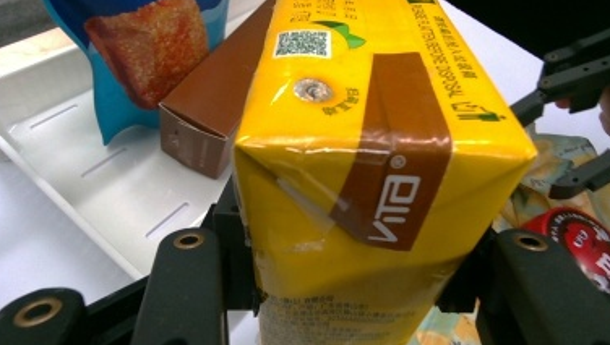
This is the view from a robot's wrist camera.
How far off is point (487, 36) from whoever took this picture, in m? Estimated at 0.488 m.
How far off is point (114, 146) from whoever took this picture, in m? Estimated at 0.253 m.
Compute the depth difference, point (547, 120) minus point (341, 94). (Unit: m) Roughly 0.358 m.
Nearer to camera: point (549, 80), or point (521, 67)? Point (549, 80) is closer.
Tell me if point (283, 313) is nearer to the camera than 0.2 m. Answer yes or no. Yes.
